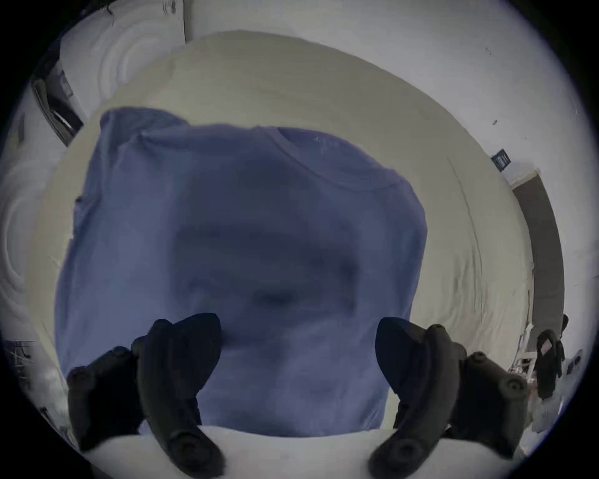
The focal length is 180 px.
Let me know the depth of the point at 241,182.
It's 15.1 centimeters away.
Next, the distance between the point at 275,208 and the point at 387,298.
About 13.7 centimeters apart.
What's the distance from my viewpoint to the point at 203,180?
It's 14.2 centimeters away.
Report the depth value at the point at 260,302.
I'd estimate 13.2 centimeters.
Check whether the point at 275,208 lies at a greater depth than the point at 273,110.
Nope
